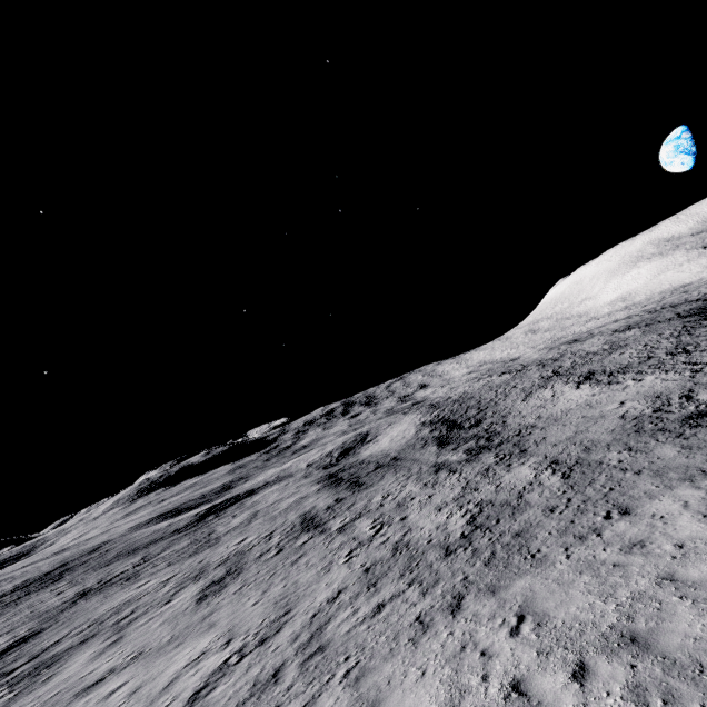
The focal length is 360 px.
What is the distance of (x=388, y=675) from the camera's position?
783 cm

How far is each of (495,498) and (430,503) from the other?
181 inches

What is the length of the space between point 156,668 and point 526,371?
67.3 meters

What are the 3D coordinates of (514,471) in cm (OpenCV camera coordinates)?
(981, 733, 2172)

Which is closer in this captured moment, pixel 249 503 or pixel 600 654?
pixel 600 654

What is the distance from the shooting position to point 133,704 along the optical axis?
37.9 feet

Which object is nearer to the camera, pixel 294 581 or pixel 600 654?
pixel 600 654

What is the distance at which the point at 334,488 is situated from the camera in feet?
121

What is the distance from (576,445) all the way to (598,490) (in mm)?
9131

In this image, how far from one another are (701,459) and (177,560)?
3723 centimetres

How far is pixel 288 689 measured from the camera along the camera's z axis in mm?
8855

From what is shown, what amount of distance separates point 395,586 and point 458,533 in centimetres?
418

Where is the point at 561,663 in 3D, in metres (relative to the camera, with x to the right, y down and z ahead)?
(3.60, 5.38, 6.14)

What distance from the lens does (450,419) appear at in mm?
51892

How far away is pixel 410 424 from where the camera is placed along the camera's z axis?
201ft

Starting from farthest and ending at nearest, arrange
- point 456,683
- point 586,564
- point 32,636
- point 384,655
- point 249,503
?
point 249,503, point 32,636, point 586,564, point 384,655, point 456,683

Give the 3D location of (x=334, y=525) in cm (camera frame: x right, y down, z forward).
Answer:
(-135, 1203, 2467)

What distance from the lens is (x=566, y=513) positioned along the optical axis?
13390 millimetres

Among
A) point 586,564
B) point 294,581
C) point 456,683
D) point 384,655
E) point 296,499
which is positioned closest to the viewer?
point 456,683

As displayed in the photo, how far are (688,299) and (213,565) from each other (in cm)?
9775

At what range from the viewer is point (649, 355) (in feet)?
144

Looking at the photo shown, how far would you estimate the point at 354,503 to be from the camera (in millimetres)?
28733

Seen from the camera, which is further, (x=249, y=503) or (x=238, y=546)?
(x=249, y=503)
